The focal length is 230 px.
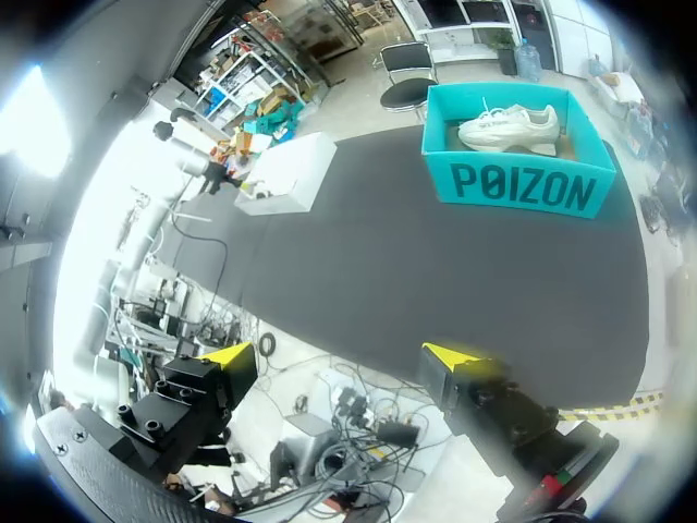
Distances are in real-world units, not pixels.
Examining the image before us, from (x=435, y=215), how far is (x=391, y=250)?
0.431 ft

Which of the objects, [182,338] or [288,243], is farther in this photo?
[182,338]

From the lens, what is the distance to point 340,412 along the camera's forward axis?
3.371 feet

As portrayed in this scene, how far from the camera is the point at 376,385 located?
1.041 m

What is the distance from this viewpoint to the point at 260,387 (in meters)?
1.560

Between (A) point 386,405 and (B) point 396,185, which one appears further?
(A) point 386,405

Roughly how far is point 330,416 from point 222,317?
1546 mm

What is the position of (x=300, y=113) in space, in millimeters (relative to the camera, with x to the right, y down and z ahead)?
(-630, -2284, 2921)

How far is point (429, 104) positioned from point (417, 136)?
18.5 centimetres

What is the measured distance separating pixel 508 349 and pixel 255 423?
6.235 ft

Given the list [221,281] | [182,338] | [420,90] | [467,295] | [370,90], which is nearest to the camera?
[467,295]

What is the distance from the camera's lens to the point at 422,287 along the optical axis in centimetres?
45.1

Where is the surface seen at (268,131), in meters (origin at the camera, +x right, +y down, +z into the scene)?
(-1.070, -1.949, 2.852)

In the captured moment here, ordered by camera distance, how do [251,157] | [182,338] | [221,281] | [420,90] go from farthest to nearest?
[251,157]
[182,338]
[420,90]
[221,281]

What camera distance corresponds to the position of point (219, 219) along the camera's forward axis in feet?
3.812

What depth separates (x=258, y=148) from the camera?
2968 mm

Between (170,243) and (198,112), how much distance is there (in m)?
3.581

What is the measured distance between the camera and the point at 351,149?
0.736m

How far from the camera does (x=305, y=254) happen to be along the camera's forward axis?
0.668 metres

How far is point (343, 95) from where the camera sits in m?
2.576

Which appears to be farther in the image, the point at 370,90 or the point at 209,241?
the point at 370,90

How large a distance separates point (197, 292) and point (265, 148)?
2.233 metres

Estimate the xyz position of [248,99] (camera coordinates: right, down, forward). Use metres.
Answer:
(-1.523, -2.706, 2.846)
